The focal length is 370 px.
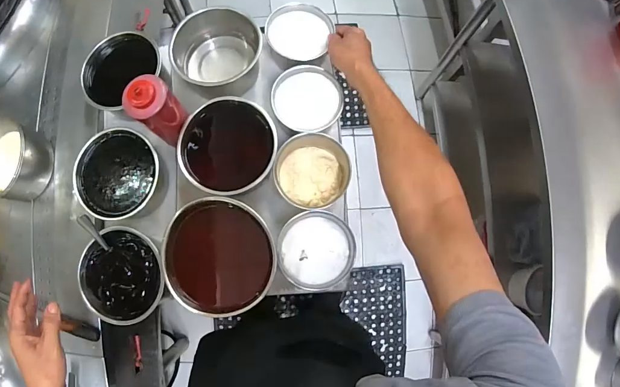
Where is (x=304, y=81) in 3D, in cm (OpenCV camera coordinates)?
(-0.8, -25.4, 82.2)

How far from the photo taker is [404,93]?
1.512 m

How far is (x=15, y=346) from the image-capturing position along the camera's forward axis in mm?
300

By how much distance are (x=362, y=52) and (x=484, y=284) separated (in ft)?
1.261

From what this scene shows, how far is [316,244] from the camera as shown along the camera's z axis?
58.9 cm

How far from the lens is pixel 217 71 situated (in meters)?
0.651

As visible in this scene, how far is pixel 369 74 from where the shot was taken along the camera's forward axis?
51.8cm

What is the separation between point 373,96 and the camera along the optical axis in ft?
1.648

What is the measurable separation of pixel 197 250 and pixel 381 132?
0.967 m

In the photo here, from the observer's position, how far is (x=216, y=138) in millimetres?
1480

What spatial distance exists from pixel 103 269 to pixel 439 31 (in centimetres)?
159.2

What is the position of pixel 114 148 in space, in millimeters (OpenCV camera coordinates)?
(-320, -79, 554)

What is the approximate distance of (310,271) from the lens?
1.914ft

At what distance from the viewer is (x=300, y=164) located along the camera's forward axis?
0.646m

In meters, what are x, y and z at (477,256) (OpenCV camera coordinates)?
(0.164, 0.057, 0.330)
